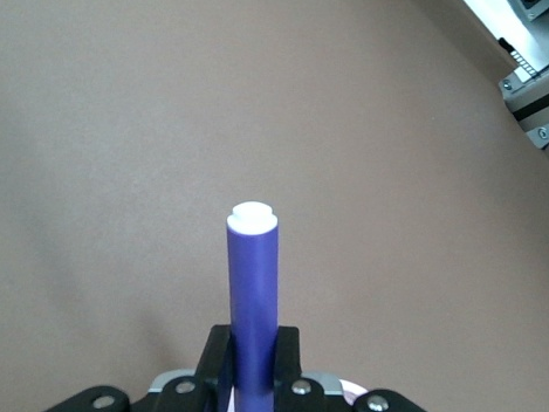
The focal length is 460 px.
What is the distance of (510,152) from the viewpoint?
40.9 centimetres

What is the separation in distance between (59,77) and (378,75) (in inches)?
10.04

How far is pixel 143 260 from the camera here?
1.010ft

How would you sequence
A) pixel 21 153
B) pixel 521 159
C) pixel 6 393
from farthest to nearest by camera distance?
1. pixel 521 159
2. pixel 21 153
3. pixel 6 393

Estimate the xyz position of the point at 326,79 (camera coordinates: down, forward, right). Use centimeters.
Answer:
(-10.7, 37.5, 4.3)

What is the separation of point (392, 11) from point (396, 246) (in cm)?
21.9

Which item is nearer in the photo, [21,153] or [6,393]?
[6,393]

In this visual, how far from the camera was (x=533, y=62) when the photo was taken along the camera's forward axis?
46.0 cm

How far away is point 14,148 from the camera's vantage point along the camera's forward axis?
30.2 cm

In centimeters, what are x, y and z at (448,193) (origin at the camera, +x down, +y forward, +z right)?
(-1.1, 38.3, 14.8)

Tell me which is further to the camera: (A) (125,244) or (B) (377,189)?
(B) (377,189)

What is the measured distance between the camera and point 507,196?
398mm

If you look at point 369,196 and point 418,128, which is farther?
point 418,128

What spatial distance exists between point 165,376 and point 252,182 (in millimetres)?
218

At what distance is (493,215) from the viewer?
1.278 ft

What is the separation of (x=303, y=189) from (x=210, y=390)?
0.235 m

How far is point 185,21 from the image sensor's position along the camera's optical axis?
1.157ft

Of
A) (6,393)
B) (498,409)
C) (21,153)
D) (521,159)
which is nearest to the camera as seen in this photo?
(6,393)

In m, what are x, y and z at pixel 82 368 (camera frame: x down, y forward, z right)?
(0.100, 0.286, -0.118)

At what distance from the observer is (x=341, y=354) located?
33.0 centimetres

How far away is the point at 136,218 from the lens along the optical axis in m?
0.313

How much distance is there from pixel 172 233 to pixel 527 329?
0.977 feet

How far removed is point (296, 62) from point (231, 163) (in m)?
0.106
